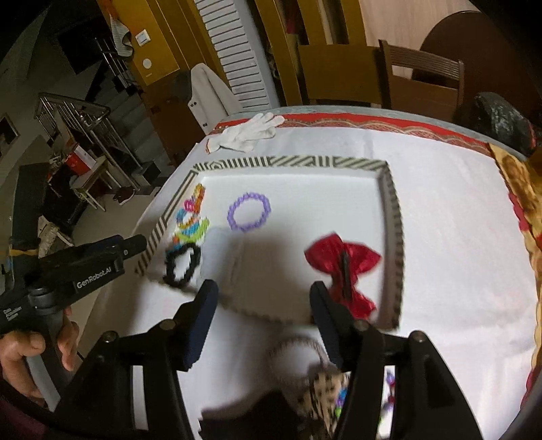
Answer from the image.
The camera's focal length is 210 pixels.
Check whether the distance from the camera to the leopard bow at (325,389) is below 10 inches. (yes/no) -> Yes
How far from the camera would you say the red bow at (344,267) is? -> 199 millimeters
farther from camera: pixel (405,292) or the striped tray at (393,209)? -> The striped tray at (393,209)
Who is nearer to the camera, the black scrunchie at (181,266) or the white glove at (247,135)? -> The black scrunchie
